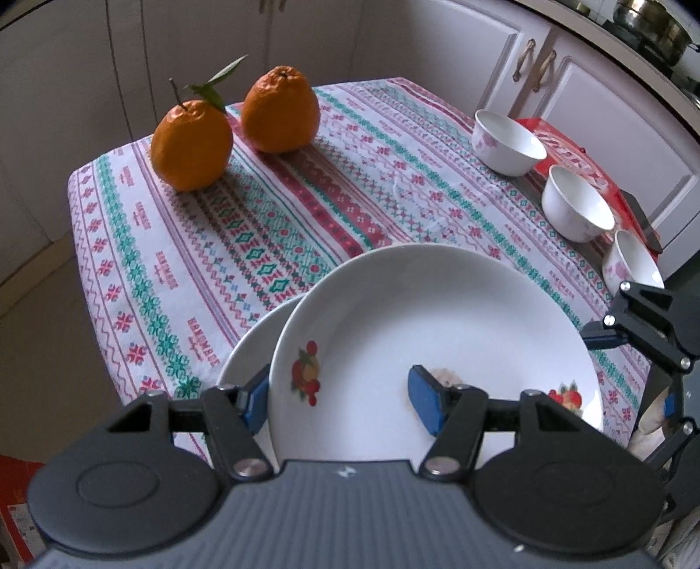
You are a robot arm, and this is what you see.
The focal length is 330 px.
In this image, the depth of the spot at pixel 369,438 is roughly 0.146m.
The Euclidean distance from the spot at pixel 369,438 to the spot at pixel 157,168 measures 0.262m.
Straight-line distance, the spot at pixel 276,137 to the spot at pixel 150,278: 0.173m.
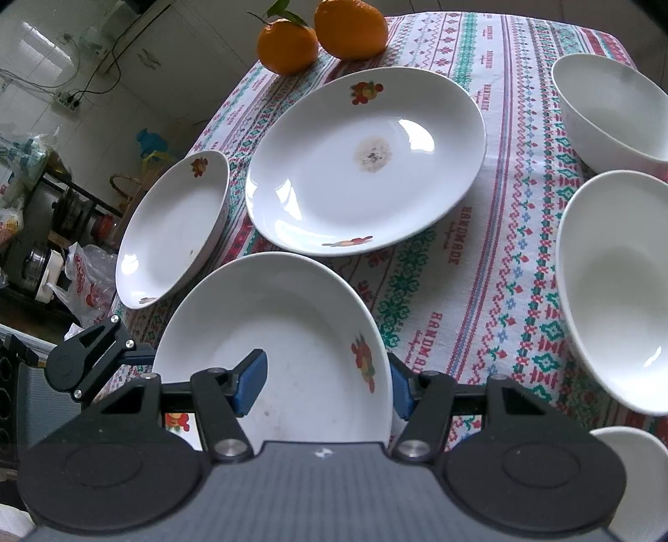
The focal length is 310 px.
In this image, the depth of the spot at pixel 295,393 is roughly 0.163m.
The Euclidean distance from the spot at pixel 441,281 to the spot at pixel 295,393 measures 0.104m.
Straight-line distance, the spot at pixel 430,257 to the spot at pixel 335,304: 0.069m.
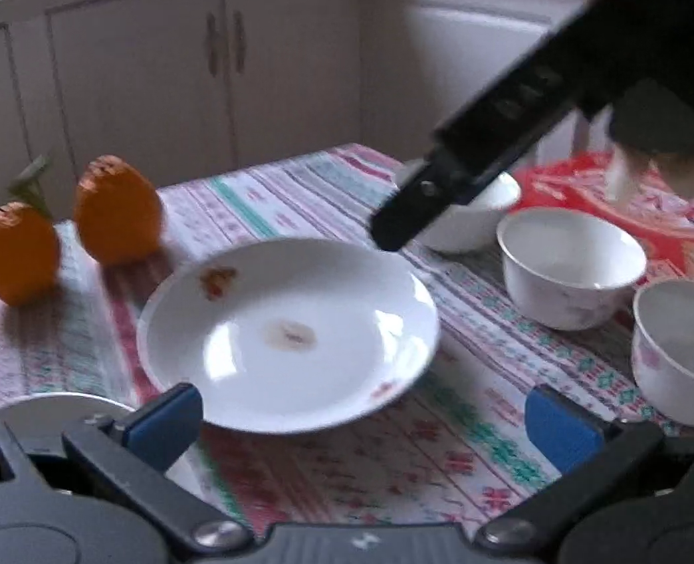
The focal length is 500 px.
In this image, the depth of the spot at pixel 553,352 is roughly 0.309m.
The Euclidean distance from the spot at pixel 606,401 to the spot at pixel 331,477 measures 0.173m.
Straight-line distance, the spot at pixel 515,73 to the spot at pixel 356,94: 1.199m.
